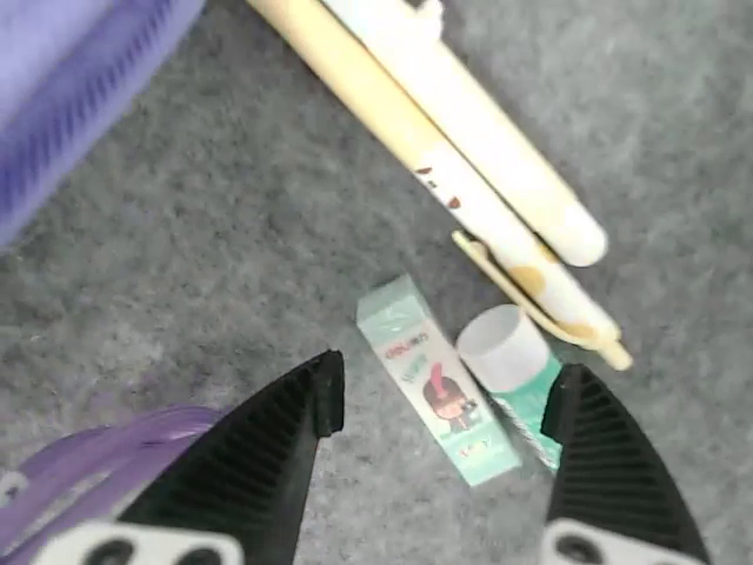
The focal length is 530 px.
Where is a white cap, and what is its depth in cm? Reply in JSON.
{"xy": [500, 346], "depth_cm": 13.1}
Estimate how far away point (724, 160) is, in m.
0.132
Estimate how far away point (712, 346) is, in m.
0.151
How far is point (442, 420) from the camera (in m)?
0.136
